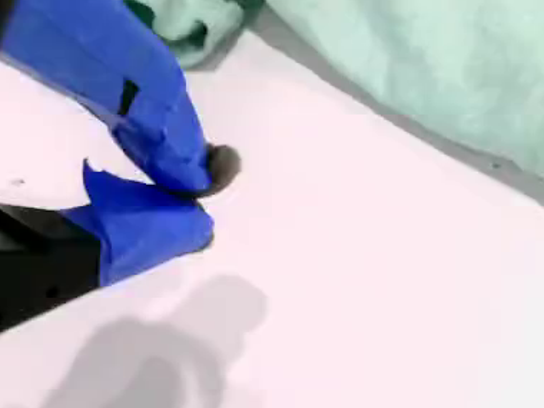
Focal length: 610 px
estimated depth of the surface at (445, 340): 0.144m
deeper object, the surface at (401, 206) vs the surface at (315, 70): The surface at (315, 70)
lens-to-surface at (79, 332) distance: 0.177m
